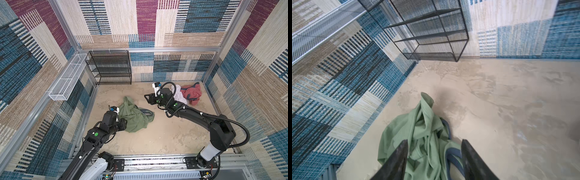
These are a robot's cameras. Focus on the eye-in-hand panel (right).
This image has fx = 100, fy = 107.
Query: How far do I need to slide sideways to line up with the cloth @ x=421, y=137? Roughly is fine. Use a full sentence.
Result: I need to move sideways to line up with the cloth @ x=421, y=137, and the move is 3 centimeters to the left.
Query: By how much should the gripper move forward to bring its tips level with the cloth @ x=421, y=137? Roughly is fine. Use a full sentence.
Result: The remaining forward travel before the fingers are even with the cloth @ x=421, y=137 is 14 centimeters.
